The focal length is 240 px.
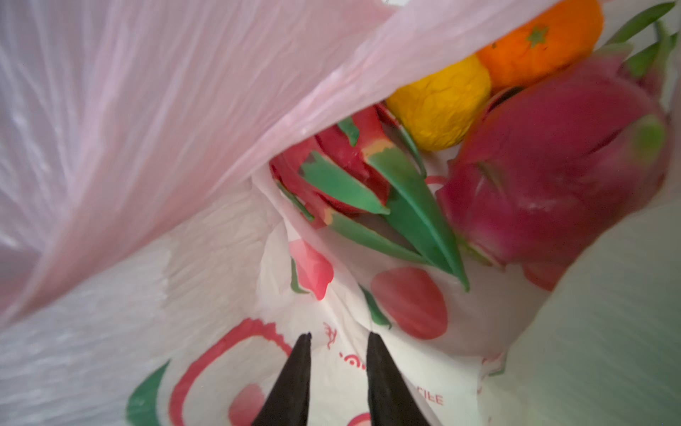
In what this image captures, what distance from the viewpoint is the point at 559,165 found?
0.394 feet

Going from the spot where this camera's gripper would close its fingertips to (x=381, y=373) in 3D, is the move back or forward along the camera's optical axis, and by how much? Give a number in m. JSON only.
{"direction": "back", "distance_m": 0.023}

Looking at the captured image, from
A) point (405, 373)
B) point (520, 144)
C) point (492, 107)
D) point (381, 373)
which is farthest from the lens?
point (405, 373)

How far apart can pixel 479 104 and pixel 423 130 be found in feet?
0.124

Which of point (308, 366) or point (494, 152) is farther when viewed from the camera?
point (494, 152)

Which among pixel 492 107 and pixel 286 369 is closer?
pixel 286 369

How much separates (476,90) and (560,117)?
0.052m

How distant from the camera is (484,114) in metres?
0.153

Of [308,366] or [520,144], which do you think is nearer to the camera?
[308,366]

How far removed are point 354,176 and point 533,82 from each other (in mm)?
133

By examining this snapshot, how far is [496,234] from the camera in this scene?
13.8 centimetres

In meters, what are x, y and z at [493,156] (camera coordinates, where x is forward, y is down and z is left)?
(0.137, -0.028, -0.088)

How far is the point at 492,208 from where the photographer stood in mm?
137

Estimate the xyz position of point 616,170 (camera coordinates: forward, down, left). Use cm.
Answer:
(10.9, -1.7, -12.7)

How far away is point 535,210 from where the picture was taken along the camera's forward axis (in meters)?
0.124

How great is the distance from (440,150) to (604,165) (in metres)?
0.095

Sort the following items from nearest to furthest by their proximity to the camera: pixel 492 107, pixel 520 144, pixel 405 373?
pixel 520 144, pixel 492 107, pixel 405 373

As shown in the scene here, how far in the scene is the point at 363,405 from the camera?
0.172m

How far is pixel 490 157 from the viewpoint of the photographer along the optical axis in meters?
0.137

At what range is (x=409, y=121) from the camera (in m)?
0.177

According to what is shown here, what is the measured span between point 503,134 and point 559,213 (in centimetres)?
4.7

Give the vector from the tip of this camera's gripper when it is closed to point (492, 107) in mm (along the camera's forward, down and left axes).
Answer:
(58, -111, -98)

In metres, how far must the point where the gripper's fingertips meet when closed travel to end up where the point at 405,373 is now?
0.114

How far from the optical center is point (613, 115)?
4.38 inches

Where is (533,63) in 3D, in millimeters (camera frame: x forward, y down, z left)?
(155, -89, -127)

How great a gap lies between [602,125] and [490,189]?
0.052 meters

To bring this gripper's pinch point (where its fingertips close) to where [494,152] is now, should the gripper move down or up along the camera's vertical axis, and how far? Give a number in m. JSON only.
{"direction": "up", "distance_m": 0.081}
